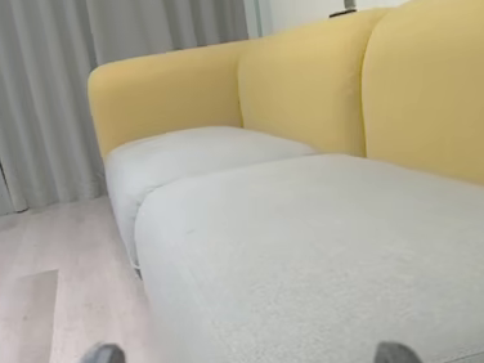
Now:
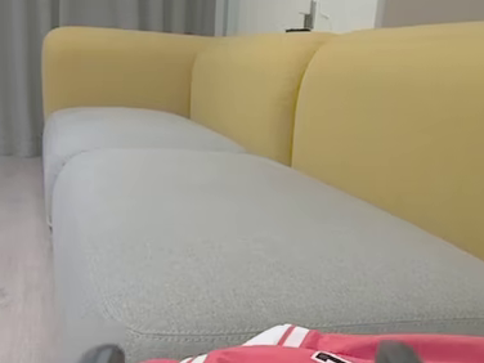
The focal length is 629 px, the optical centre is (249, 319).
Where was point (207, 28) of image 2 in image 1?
[241, 33]
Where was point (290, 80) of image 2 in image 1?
[349, 67]
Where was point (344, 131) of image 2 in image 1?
[424, 110]
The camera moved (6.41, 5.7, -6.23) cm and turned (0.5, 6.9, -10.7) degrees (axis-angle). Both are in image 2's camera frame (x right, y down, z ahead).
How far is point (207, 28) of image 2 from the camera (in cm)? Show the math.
Match in image 1: (241, 33)
Lens distortion: small
With the camera's turn undone = (241, 33) rotated by (-0.5, -6.9, 10.7) degrees = (218, 35)
Disparity in x = 218 - 207 = 11 px
Pixels from centre = 218 - 249 = -31 px
Depth = (focal length * move right - pixels from centre * move ahead) / disparity = (629 * 6.41 - (-31) * (-6.23)) / 11 = (4031.89 - 193.13) / 11 = 3838.76 / 11 = 349.0 cm
